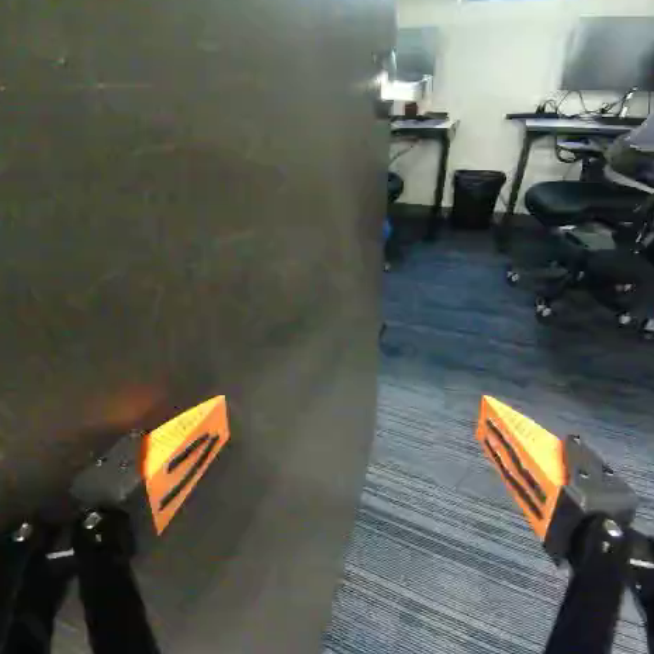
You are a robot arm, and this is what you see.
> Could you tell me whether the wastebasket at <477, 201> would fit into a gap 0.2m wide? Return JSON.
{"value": false}
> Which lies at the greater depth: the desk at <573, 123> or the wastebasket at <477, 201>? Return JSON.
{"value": "wastebasket"}
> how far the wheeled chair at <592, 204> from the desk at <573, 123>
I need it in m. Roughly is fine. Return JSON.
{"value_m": 1.0}
